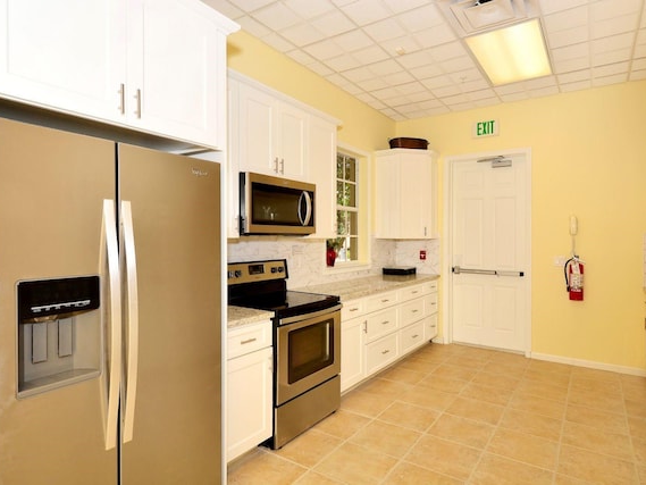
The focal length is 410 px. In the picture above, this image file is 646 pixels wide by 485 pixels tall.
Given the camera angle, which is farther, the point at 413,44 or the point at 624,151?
the point at 624,151

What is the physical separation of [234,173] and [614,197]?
366 cm

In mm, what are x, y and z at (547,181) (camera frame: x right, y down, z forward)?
(2371, -647, 4271)

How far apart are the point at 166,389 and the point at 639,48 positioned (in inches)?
159

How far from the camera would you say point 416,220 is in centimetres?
467

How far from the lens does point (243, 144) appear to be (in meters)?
2.66

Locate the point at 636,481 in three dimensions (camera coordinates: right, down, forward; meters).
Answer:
(1.72, 1.31, 2.21)

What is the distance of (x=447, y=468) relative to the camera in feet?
7.78

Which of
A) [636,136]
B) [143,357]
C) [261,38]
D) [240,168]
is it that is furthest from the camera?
[636,136]

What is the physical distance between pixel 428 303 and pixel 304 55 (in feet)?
9.67

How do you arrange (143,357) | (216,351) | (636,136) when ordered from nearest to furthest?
(143,357), (216,351), (636,136)

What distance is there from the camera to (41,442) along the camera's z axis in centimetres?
138

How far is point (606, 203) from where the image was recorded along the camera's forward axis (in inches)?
156

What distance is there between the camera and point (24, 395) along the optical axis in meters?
1.34

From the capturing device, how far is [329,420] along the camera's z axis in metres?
2.98

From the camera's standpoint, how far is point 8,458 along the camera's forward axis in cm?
131

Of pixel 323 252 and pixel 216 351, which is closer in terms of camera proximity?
pixel 216 351

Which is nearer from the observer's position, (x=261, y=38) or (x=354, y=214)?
(x=261, y=38)

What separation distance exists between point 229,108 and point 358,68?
1576mm

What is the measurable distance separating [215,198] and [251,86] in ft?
3.58

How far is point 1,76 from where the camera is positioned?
1.32m

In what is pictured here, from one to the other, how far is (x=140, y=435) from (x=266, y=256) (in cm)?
178

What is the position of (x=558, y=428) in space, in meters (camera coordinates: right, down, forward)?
(1.64, 1.30, 2.82)
